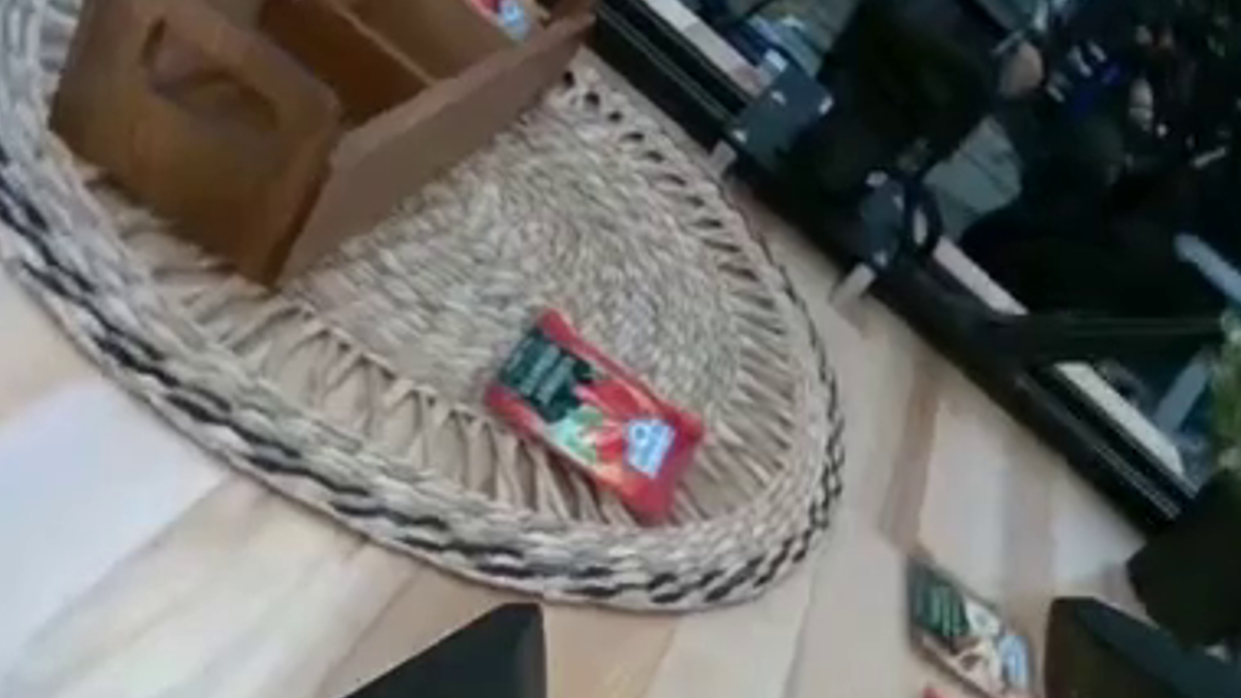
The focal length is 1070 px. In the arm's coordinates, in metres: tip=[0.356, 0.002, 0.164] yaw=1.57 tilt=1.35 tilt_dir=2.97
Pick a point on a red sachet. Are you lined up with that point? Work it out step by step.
Red sachet: at (564, 394)
Spot straight below the gripper: below the picture
Error right in the picture ≈ 0.026 m
Error up in the picture ≈ 0.247 m
Picture right, in the arm's axes = (cos(yaw), sin(yaw)) = (cos(1.57), sin(1.57)) = (0.001, 1.000)
Picture up, in the arm's axes = (-sin(yaw), cos(yaw)) = (-1.000, 0.001)
Move = error right × picture right + error up × picture up = 0.026 × (0.001, 1.000) + 0.247 × (-1.000, 0.001) = (-0.247, 0.026) m
New position = tip + move = (0.356, 0.002) + (-0.247, 0.026) = (0.109, 0.028) m
Length of the move = √((-0.247)² + 0.026²) = 0.248 m
Lined up (within 0.02 m)? 0.248 ≥ 0.02, so no
